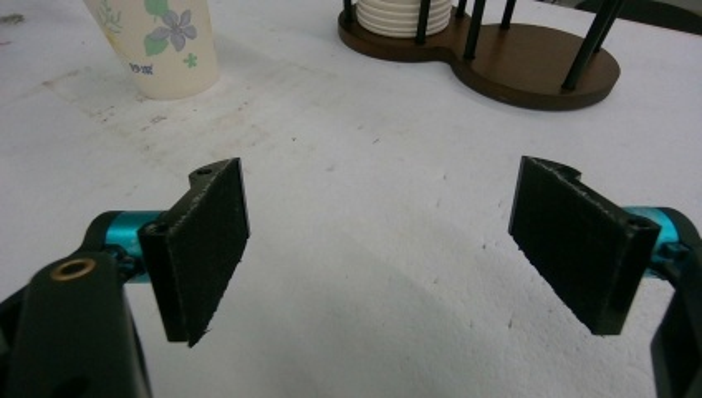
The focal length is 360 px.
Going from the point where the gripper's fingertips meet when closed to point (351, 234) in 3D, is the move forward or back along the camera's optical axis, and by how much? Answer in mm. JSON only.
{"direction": "forward", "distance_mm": 39}

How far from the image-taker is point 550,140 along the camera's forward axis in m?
0.193

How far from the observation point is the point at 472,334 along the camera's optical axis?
4.80 inches

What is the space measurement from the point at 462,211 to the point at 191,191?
0.115 m

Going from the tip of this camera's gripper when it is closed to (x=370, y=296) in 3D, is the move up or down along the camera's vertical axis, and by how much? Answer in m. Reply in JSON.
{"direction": "down", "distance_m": 0.027}

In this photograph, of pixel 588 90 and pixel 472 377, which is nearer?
pixel 472 377

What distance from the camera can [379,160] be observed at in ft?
0.601

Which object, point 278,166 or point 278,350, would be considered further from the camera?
point 278,166

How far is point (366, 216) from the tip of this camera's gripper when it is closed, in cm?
4.5

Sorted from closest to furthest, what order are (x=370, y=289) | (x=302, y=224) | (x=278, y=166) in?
1. (x=370, y=289)
2. (x=302, y=224)
3. (x=278, y=166)

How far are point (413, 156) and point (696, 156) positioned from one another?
0.145 metres

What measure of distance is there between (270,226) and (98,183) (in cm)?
9.2

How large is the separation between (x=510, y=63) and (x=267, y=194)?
17.8 cm

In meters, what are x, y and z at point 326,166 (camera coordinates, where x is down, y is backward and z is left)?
(-0.017, -0.180, 0.011)

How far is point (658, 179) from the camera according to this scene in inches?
6.74

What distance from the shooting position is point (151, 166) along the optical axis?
0.593 feet

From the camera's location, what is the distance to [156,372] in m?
0.114

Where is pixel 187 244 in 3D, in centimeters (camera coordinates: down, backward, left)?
(0.9, -7.4, 3.3)

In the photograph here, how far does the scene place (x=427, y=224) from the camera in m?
0.154

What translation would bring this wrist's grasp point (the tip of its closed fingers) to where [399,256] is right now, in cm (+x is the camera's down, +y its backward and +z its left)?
(1.4, -3.1, -1.1)

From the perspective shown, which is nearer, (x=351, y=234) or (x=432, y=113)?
(x=351, y=234)

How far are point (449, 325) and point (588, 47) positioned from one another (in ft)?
0.558

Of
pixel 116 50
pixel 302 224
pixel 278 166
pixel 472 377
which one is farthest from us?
pixel 116 50

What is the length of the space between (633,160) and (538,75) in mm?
74

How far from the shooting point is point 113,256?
68 millimetres

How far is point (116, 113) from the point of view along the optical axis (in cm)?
21.3

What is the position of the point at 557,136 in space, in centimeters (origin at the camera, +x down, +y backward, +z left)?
(-3.4, -19.5, -11.3)
